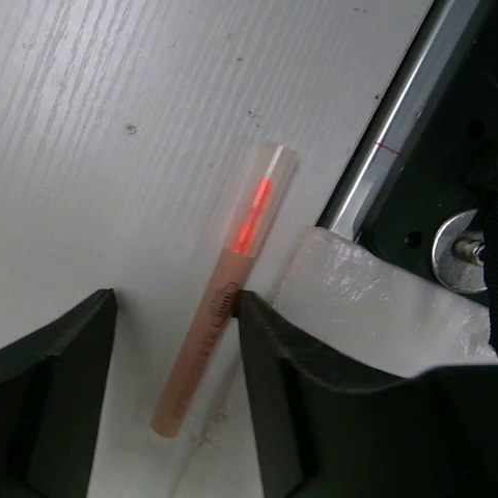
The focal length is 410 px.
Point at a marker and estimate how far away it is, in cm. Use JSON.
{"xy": [275, 166], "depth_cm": 13.9}
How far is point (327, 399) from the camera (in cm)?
4.9
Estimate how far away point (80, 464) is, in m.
0.101
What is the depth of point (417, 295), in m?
0.143
